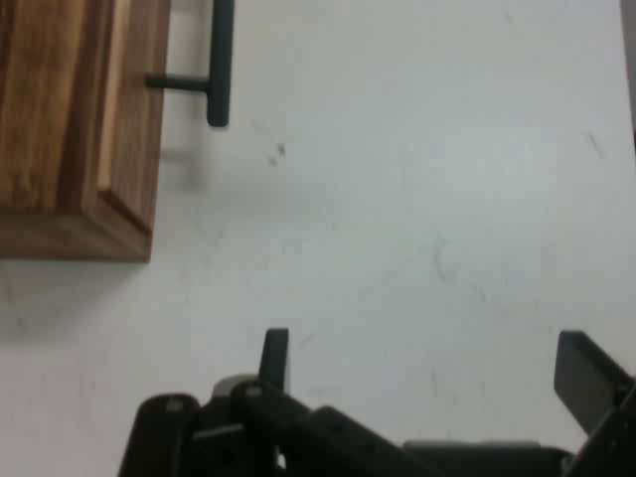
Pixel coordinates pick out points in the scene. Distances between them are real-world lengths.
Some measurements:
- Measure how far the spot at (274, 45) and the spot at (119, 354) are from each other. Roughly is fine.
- about 26 cm
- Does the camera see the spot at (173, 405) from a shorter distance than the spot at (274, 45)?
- yep
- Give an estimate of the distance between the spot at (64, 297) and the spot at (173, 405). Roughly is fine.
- about 34 cm
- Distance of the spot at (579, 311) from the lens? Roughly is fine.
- about 43 cm
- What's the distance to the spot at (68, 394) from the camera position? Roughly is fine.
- about 41 cm
